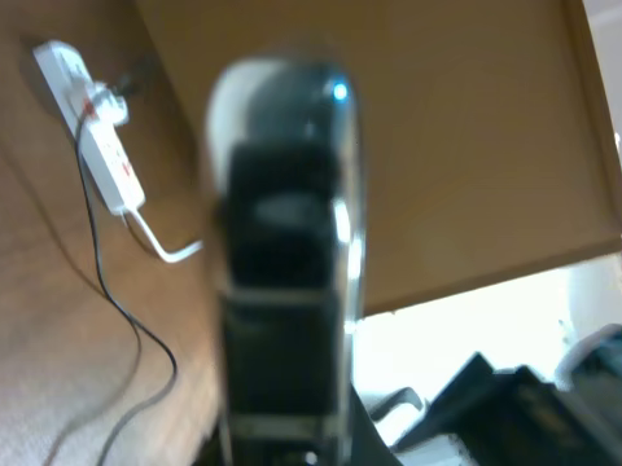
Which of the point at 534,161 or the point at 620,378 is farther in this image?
the point at 534,161

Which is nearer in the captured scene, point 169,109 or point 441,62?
point 441,62

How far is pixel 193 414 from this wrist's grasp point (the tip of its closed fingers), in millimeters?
517

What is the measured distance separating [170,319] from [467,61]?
0.66m

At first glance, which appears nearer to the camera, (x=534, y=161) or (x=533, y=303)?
(x=534, y=161)

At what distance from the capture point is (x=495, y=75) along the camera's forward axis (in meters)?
0.76

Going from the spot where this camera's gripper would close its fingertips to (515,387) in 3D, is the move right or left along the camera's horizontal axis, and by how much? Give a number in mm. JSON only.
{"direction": "right", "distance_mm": 125}

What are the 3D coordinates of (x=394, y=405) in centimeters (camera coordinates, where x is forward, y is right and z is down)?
(219.8, 43.8, 90.8)

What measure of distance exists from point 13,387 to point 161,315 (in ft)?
0.76

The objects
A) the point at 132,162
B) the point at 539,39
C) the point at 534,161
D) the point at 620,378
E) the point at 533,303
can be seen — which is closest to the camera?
the point at 620,378

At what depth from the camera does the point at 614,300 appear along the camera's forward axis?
3040mm

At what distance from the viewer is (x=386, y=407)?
2.21 m

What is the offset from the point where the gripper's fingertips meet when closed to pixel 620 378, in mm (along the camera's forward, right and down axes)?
(97, 144, 33)

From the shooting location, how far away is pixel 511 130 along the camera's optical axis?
78.1 cm

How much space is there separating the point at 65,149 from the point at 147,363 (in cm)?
26.5

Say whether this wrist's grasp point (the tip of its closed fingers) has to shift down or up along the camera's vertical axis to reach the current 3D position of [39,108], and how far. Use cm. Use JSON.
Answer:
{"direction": "up", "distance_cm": 17.4}

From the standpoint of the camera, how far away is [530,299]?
8.862 ft

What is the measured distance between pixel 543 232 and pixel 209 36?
76.2 centimetres

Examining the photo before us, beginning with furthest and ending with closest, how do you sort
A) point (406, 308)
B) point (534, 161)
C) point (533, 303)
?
1. point (533, 303)
2. point (406, 308)
3. point (534, 161)

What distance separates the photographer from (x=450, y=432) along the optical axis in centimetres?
25.2

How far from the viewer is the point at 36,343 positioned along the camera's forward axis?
35.7cm

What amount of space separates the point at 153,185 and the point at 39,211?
0.25 m

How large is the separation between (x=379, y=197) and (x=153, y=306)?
0.48 metres

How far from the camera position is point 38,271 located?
0.39 meters

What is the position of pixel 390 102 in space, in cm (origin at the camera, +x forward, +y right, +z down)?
(79.0, 14.9, -24.4)

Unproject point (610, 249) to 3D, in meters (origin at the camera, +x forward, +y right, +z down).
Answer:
(0.822, 0.591, 0.032)

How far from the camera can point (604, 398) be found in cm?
20.4
